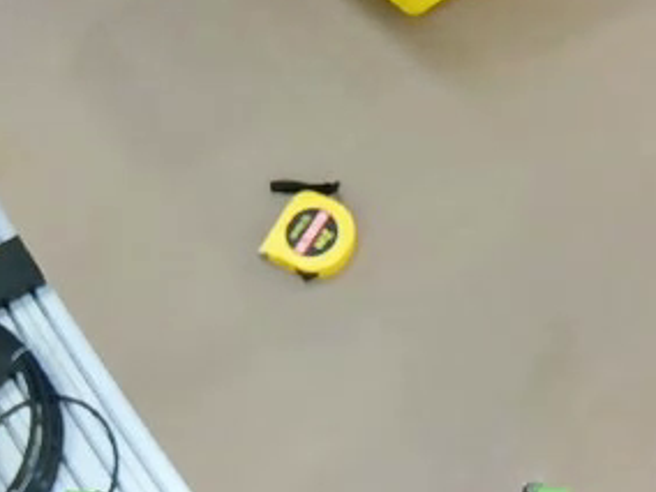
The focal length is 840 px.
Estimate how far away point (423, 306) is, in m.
0.600
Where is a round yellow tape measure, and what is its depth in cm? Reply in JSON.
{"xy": [310, 241], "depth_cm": 62.3}
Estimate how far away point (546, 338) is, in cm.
56.9
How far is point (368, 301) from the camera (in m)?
0.613
